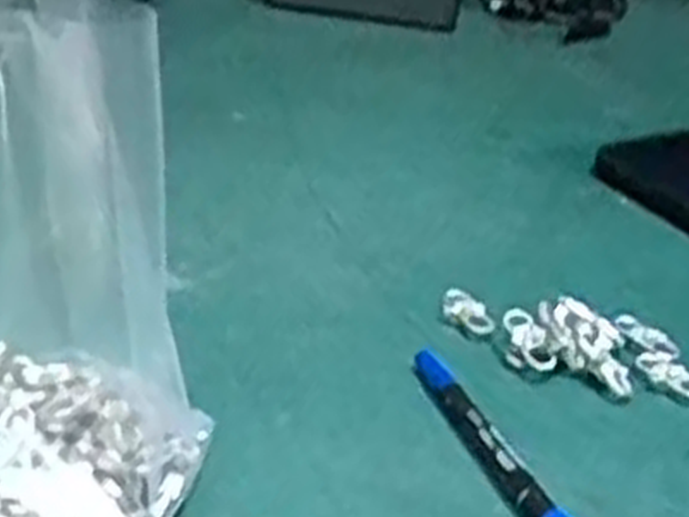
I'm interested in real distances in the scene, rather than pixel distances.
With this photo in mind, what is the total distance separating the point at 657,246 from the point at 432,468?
0.710 ft

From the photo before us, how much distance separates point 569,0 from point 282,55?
21.7cm

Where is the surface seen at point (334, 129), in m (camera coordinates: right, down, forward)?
(-0.006, -0.068, 0.671)

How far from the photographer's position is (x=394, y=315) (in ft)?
1.680

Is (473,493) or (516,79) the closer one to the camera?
(473,493)

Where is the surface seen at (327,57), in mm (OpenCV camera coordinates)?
(-10, -118, 751)

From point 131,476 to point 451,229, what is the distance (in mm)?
263

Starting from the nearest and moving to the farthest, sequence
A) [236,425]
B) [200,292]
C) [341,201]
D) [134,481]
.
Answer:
[134,481]
[236,425]
[200,292]
[341,201]

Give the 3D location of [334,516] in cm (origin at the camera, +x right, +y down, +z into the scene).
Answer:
(-0.3, 8.1, 39.5)

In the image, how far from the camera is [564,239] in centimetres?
58.0

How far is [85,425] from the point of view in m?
0.379

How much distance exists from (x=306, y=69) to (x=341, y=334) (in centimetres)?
27.4

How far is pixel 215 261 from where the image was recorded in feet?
1.749

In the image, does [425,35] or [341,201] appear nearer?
[341,201]

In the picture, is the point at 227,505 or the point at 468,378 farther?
the point at 468,378

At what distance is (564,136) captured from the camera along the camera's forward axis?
26.92 inches

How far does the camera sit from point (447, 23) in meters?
0.800

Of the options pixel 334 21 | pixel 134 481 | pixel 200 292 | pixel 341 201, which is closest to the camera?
pixel 134 481

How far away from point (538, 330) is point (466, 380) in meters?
0.038

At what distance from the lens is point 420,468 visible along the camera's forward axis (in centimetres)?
42.1

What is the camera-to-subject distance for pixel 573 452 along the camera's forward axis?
43.6cm

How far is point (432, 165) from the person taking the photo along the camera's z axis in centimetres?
64.5

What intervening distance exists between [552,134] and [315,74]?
14.0 centimetres
